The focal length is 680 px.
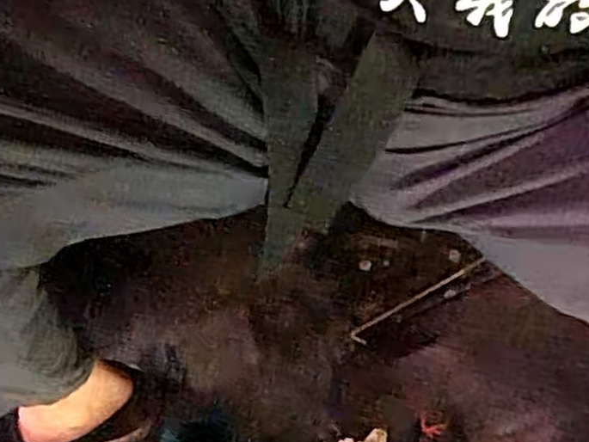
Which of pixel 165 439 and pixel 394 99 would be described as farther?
pixel 165 439

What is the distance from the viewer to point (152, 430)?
2.171ft

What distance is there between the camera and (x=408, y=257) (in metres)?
0.782

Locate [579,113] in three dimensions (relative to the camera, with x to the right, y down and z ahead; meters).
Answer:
(0.139, -0.052, 0.367)

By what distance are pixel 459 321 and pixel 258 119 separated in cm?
44.6

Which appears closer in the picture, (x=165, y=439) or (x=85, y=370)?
(x=85, y=370)

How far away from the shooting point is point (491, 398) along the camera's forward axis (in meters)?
0.725

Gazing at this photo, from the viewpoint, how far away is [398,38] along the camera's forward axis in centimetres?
32.8

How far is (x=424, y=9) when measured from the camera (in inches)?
12.41

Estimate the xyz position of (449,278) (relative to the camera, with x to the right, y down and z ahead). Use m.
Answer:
(0.167, 0.065, 0.780)

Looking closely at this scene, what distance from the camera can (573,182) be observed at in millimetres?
370

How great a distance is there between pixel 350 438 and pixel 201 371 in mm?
164

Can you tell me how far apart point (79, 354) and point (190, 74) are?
25.7 centimetres

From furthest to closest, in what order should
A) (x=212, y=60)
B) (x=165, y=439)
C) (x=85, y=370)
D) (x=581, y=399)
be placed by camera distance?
(x=581, y=399) > (x=165, y=439) > (x=85, y=370) > (x=212, y=60)

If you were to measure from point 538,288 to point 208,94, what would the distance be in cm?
23.3

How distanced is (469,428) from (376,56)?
1.603ft

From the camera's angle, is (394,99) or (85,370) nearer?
(394,99)

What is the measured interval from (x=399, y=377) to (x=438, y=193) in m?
0.375

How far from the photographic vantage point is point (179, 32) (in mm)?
377

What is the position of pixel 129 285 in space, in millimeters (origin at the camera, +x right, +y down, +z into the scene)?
(-181, 70, 721)

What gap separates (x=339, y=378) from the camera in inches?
28.61

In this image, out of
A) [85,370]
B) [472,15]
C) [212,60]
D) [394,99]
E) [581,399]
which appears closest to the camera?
[472,15]

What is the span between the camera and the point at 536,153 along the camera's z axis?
0.377 meters
